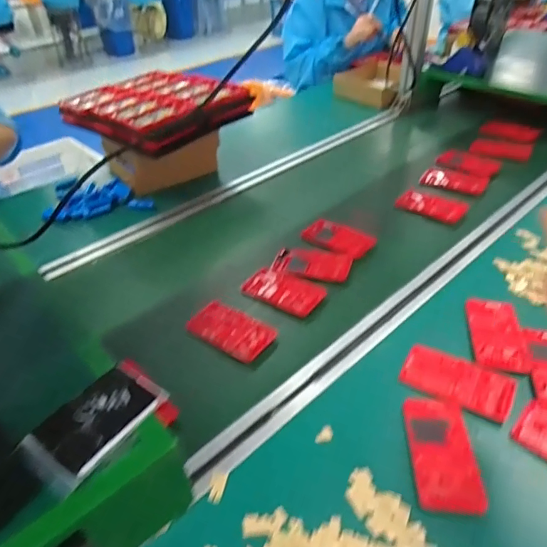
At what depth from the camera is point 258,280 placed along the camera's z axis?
2.267ft

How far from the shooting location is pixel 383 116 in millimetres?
1156

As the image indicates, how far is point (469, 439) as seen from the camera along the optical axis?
478 millimetres

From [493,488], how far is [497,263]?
0.372 m

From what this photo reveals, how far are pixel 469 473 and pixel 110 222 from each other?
0.731m

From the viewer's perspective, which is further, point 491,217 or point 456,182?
point 456,182

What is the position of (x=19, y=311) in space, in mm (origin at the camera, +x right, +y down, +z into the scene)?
(-299, 45, 527)

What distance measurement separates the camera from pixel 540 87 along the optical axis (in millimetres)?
2057

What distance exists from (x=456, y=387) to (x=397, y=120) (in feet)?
2.917

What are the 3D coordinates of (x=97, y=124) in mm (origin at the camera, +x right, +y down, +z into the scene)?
(-332, -282, 847)

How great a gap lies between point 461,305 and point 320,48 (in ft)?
3.654

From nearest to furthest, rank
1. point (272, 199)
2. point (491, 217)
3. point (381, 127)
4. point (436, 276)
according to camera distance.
point (436, 276) < point (491, 217) < point (272, 199) < point (381, 127)

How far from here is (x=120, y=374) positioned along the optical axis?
1.389ft

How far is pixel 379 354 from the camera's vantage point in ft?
1.868

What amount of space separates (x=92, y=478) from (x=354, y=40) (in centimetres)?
143.1

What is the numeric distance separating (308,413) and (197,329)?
0.627 ft

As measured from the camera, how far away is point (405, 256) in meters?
0.722

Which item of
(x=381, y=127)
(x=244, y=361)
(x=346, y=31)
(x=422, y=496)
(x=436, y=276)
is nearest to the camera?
(x=422, y=496)

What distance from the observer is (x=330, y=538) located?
412 millimetres

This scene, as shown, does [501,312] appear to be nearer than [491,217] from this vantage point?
Yes

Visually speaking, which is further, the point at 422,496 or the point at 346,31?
the point at 346,31

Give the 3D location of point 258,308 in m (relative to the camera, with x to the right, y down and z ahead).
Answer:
(-0.021, 0.051, 0.657)

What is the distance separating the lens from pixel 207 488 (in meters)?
0.448
